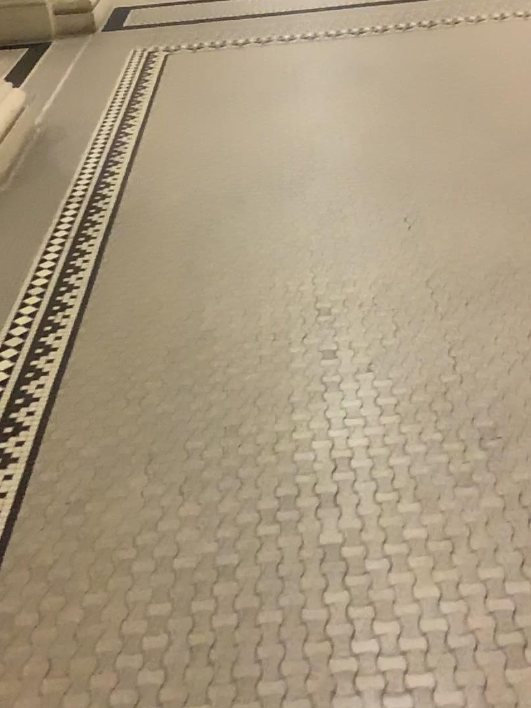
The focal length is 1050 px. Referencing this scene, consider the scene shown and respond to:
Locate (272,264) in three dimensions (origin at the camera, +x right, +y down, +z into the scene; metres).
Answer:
(0.02, -0.27, 3.10)

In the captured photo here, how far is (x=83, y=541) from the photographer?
2.08 metres

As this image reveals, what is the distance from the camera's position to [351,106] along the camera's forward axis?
4444 millimetres

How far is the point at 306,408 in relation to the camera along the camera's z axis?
2.41 meters

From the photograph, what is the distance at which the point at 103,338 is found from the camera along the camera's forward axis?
9.15ft

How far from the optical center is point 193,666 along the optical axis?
1.77 meters

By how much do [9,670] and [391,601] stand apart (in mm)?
665

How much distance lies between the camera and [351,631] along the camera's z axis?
1.80 meters

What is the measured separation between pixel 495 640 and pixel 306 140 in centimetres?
268

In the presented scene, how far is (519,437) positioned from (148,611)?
2.87 feet

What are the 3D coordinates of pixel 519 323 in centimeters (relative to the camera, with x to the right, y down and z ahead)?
(64, -8, 266)

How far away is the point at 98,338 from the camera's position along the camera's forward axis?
9.15 ft

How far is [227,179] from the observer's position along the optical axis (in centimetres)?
375

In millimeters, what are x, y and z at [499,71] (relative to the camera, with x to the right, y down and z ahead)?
(1044, -1259, 4640)

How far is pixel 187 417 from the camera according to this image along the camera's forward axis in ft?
7.96

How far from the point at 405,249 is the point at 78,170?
1.49 meters
